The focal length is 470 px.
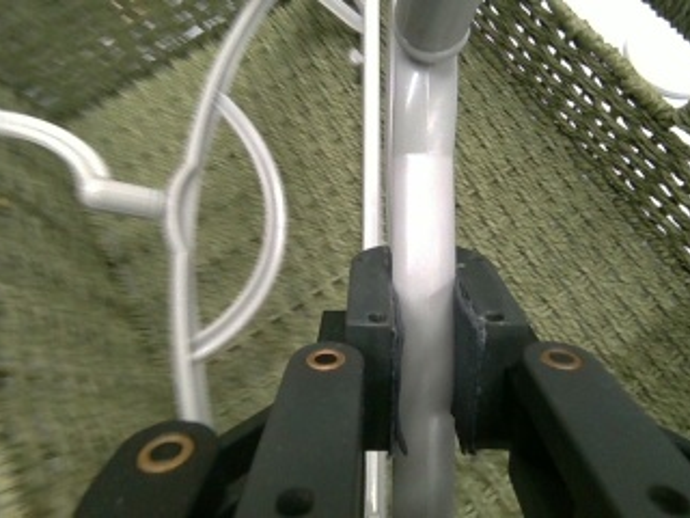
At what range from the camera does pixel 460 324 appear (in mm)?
87

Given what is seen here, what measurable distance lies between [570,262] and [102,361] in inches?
8.81

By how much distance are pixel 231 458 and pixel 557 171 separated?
0.239 m

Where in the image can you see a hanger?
[423, 216]

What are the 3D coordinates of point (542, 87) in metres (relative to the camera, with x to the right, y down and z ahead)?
(0.107, -0.093, 0.247)

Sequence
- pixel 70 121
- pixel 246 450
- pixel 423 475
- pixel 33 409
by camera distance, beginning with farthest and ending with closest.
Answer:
pixel 70 121 > pixel 33 409 > pixel 423 475 > pixel 246 450

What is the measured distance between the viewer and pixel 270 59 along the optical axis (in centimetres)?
29.2

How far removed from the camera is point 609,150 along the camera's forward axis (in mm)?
225

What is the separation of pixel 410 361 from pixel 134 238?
221 mm

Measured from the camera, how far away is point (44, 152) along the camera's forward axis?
10.41 inches

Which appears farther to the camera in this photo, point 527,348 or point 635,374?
point 635,374

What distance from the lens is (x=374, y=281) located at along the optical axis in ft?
0.307

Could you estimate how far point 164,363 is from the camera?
244 mm

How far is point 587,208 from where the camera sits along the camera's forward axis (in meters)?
0.242

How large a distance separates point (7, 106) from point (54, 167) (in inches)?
1.40

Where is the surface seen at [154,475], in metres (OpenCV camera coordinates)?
(-0.022, 0.025, 0.055)

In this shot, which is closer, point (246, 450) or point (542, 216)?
point (246, 450)

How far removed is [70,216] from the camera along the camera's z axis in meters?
0.249
